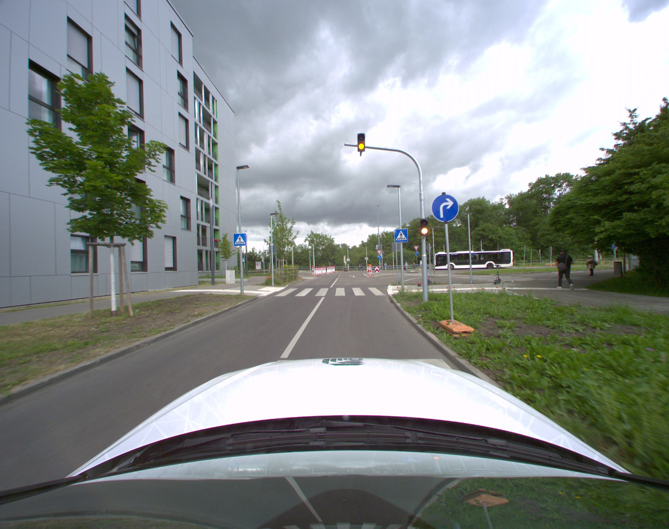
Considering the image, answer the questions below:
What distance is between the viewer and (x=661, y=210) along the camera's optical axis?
739 cm

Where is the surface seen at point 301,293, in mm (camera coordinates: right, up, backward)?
(-2017, -1608, -13417)

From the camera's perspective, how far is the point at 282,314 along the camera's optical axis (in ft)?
25.8

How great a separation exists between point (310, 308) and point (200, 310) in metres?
3.53

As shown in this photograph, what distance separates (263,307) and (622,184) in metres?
13.8

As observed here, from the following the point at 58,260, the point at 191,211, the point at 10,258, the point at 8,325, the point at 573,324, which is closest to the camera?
the point at 573,324

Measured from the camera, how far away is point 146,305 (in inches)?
330

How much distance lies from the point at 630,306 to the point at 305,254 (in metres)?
67.4

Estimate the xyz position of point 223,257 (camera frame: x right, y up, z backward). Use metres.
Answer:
(-13.40, 0.65, -28.89)

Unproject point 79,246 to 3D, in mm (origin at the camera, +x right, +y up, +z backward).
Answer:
(-11435, 740, -11011)

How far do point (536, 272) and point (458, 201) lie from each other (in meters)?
29.4

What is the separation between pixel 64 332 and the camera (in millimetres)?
5246

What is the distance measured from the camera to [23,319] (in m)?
6.41

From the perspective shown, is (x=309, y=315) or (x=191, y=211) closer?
(x=309, y=315)

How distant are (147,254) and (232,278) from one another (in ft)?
20.8

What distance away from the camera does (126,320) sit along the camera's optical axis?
633 centimetres

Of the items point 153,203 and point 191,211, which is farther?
point 191,211

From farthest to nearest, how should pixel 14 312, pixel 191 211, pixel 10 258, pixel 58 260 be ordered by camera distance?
1. pixel 191 211
2. pixel 58 260
3. pixel 10 258
4. pixel 14 312

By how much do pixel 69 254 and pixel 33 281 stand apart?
1.54 metres

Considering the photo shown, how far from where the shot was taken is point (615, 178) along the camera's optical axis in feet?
29.8

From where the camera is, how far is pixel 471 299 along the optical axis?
9.07 metres

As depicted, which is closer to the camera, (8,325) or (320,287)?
(8,325)

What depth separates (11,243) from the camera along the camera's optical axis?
8512 mm
